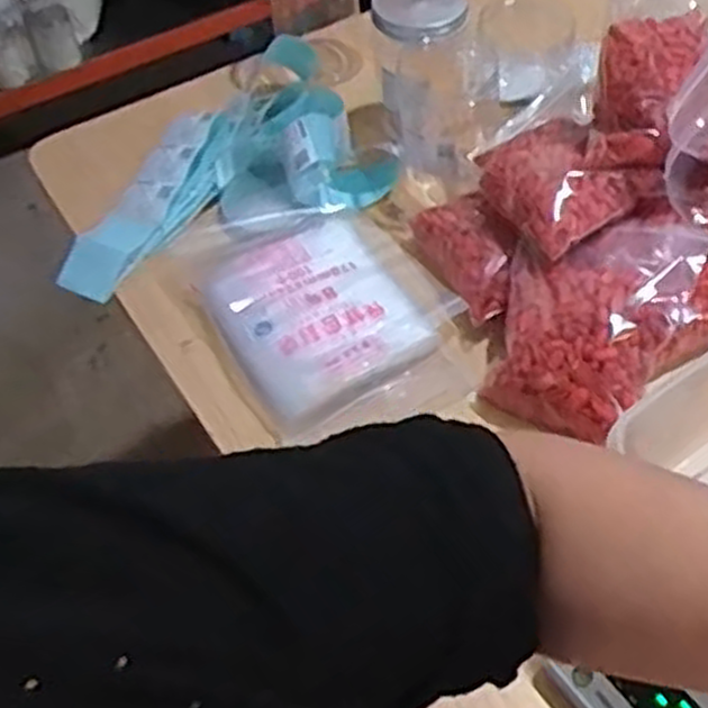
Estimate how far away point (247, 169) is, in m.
0.89
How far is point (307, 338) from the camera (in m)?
0.80
